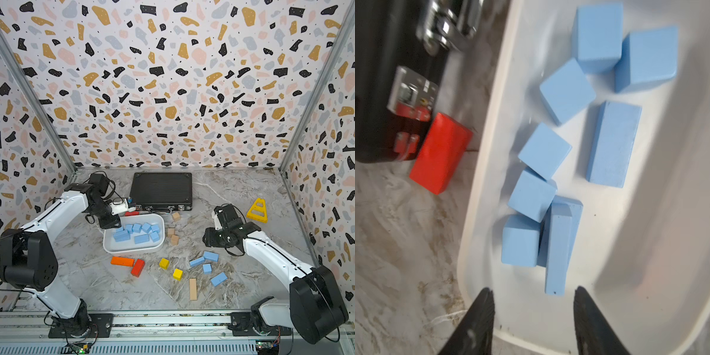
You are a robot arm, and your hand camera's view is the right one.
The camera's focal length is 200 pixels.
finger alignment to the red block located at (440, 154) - Left: 3 inches, up: 1 inch
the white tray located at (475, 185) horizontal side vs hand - Left
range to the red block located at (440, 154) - 7 inches
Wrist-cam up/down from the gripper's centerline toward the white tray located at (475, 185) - Up
